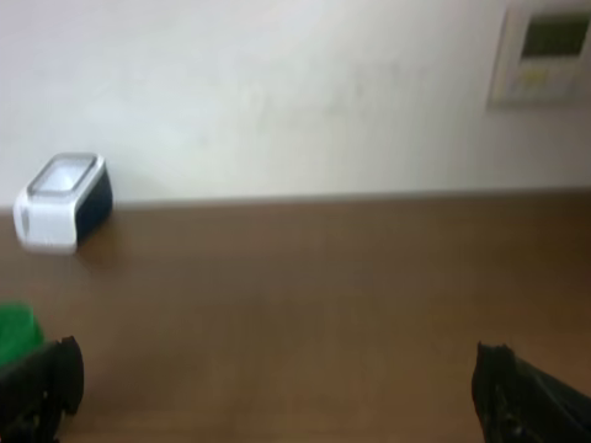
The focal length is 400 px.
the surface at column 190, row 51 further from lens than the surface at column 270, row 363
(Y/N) Y
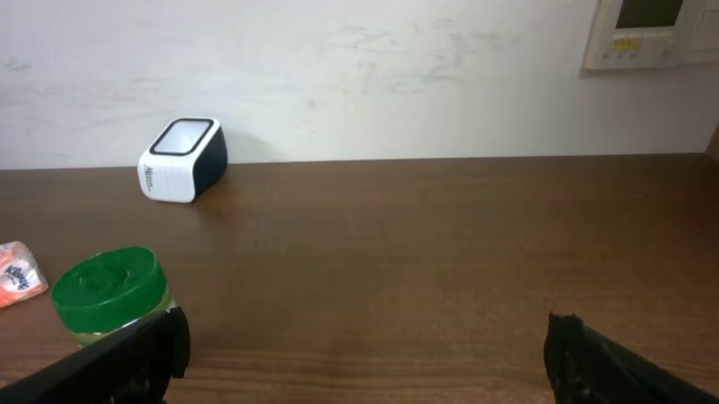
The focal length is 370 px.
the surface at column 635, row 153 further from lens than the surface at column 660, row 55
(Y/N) Y
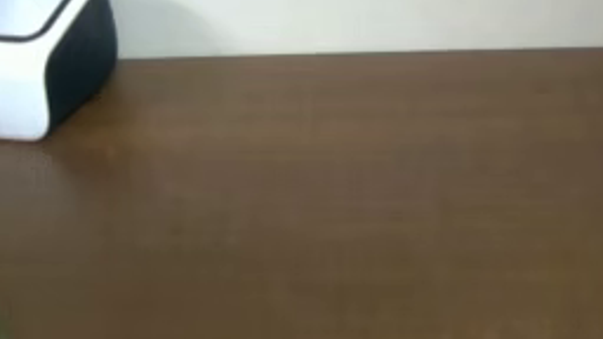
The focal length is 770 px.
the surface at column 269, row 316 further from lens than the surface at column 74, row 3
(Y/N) N
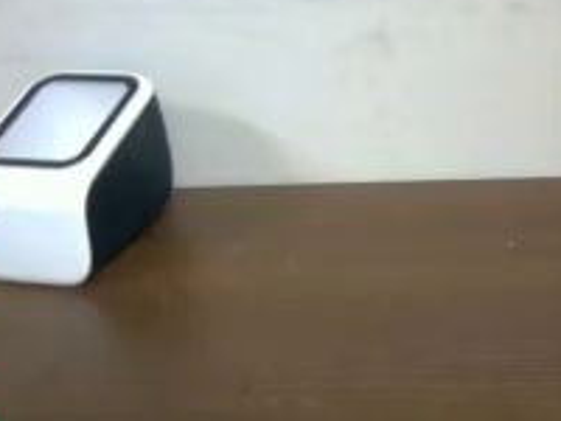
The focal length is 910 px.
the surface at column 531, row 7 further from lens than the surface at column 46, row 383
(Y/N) Y
